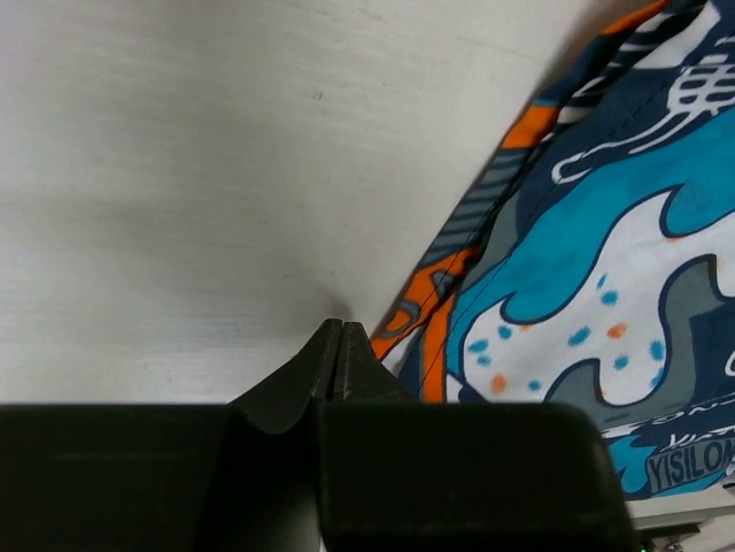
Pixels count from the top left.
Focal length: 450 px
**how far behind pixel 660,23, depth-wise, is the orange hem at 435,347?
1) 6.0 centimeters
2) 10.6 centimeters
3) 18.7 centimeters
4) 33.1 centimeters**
1

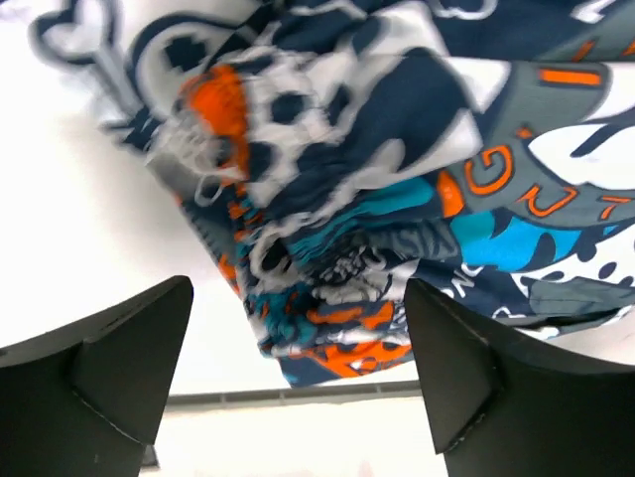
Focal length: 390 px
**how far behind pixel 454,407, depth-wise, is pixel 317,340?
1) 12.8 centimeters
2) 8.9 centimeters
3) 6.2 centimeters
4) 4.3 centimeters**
2

